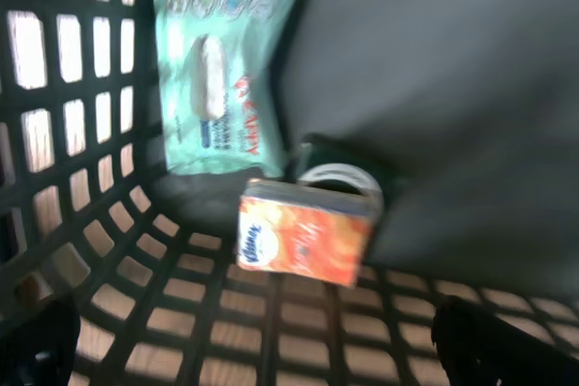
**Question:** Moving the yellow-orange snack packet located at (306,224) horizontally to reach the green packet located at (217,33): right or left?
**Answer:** left

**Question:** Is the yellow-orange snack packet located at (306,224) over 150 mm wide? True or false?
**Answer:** false

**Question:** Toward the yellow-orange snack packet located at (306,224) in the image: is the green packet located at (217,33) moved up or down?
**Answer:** down

